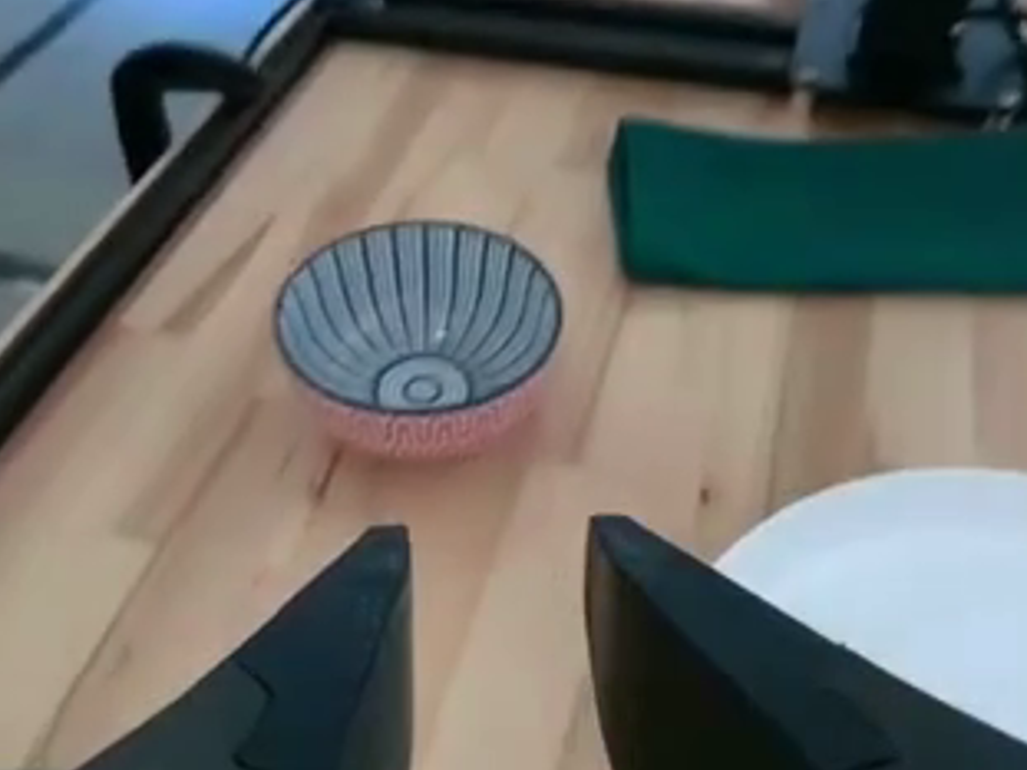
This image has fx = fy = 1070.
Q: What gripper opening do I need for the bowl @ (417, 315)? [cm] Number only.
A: 11.5
